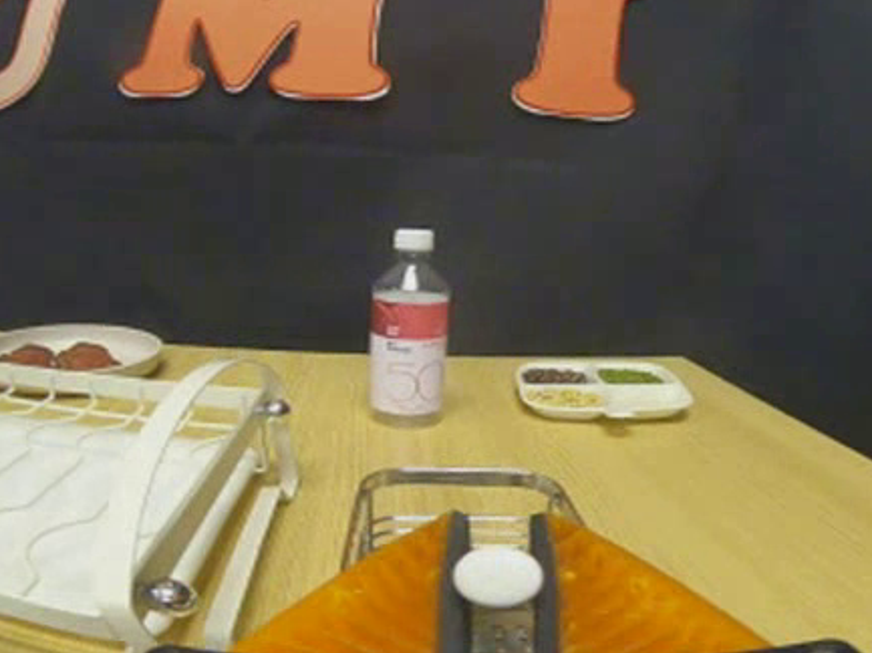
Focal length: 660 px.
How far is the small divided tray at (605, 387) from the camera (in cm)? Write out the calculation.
Real span ≈ 16.9 cm
Edges: (516, 392), (689, 392)
Span in the image = 689 - 516 = 173 px
Depth = focal length × real span / span in the image = 660 × 16.9 / 173 = 64.5 cm
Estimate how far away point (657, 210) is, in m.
0.813
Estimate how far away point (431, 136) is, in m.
0.757
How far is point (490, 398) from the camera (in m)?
0.627
